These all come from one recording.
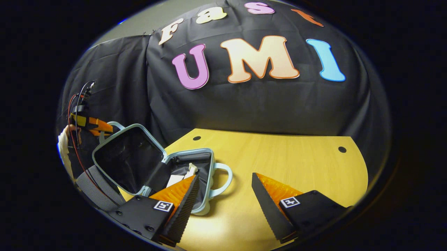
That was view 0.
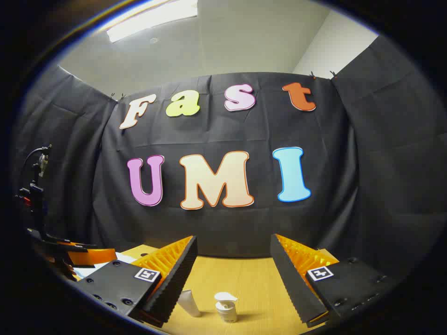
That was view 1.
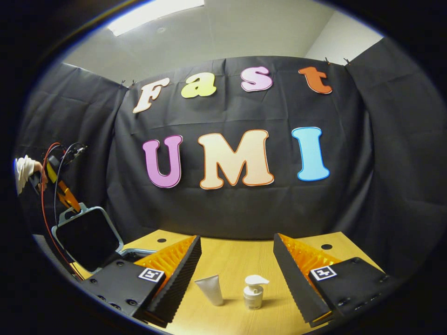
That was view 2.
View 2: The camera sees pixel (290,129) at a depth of 30.8 inches.
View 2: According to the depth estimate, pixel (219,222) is 31.6 inches from the camera.
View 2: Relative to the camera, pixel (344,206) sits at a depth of 25.0 inches.
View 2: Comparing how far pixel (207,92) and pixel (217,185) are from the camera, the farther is pixel (207,92).
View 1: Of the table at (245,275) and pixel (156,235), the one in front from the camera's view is the table at (245,275).
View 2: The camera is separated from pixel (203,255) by 24.8 inches.
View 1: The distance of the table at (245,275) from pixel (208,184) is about 22.3 inches.
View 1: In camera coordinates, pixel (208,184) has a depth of 31.5 inches.
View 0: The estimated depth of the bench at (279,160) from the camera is 17.3 inches.
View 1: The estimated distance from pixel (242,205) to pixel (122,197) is 33.1 inches.
